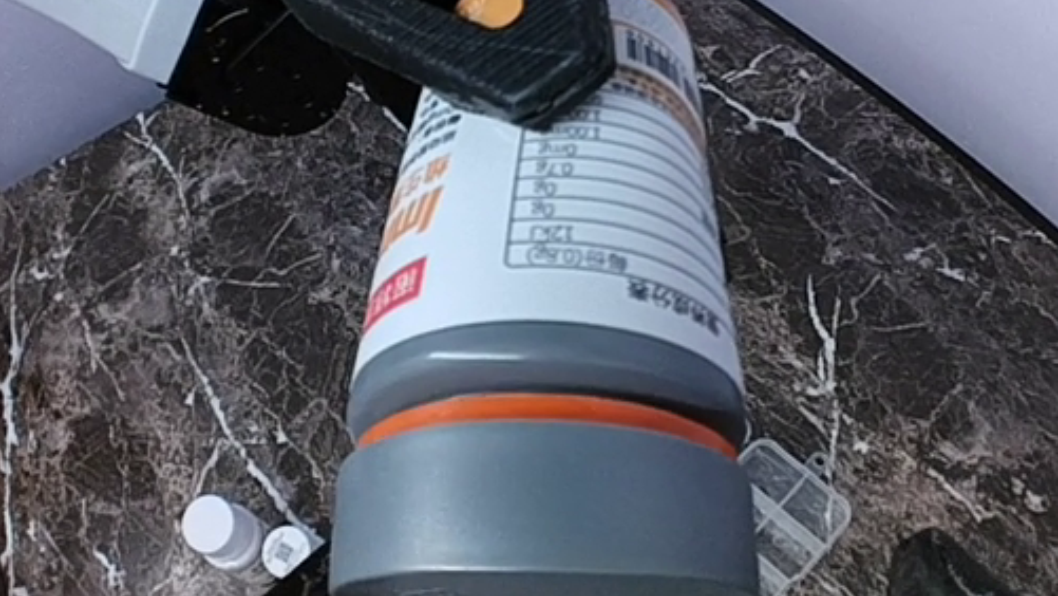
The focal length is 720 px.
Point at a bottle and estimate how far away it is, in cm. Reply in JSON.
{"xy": [543, 487], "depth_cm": 6.7}
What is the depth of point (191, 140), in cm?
51.2
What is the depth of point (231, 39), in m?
0.22
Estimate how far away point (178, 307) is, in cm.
41.1
